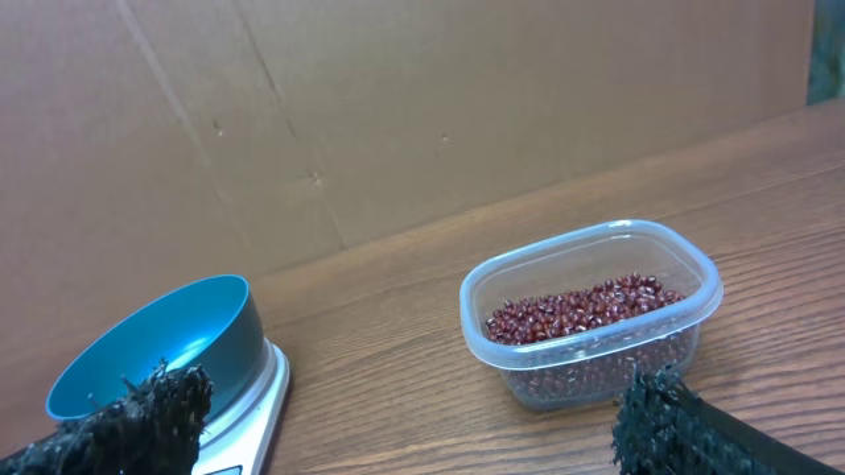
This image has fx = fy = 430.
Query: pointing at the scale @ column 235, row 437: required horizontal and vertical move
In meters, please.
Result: 0.148 metres to the left and 0.218 metres down
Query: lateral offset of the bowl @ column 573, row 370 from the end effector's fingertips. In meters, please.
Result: 0.093 metres to the right
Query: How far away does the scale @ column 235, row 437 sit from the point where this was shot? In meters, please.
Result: 0.341 metres
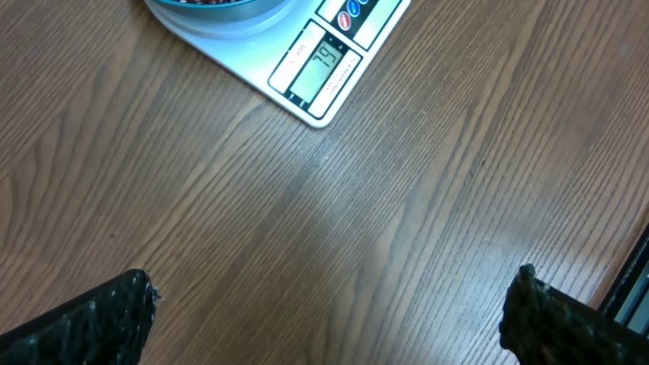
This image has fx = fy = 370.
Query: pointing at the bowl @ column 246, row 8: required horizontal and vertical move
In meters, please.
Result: 0.059 metres to the left and 0.054 metres up
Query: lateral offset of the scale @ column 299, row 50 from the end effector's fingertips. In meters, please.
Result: 0.029 metres to the left
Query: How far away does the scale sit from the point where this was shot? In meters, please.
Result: 0.310 metres
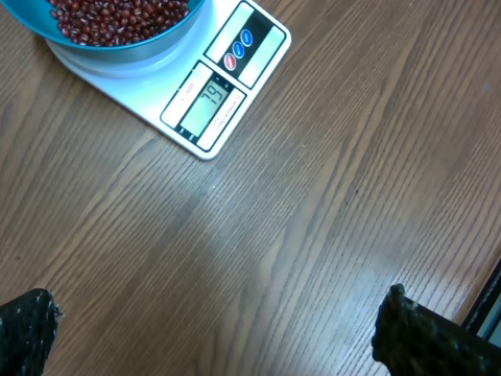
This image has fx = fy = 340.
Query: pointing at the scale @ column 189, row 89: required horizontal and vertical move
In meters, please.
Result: 0.029 metres to the left and 0.017 metres up
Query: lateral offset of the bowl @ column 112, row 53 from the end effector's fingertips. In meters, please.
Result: 0.077 metres to the left
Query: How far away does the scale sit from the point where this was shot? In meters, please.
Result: 0.310 metres
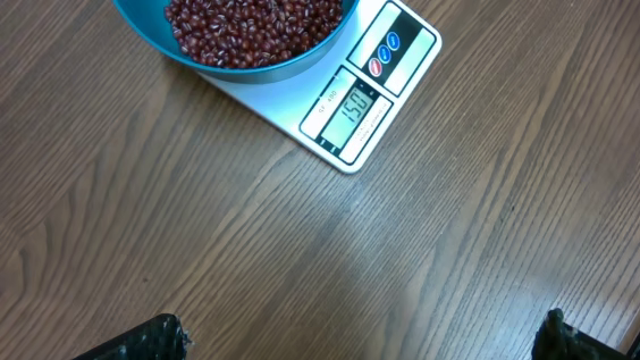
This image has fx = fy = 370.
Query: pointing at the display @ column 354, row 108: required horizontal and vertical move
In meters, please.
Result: 0.008 metres to the left and 0.008 metres up
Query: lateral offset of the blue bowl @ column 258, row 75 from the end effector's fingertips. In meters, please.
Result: 0.069 metres to the left
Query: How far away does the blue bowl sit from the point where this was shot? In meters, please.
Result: 0.242 metres
